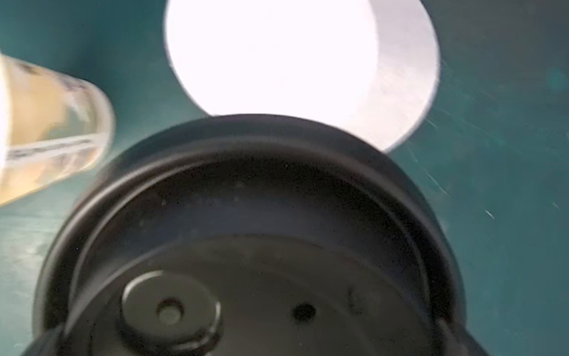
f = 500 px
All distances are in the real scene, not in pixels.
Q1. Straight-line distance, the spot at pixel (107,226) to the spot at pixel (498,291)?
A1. 294 millimeters.

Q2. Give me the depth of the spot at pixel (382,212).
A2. 101 millimeters.

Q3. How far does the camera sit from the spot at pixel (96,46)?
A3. 329 millimeters.

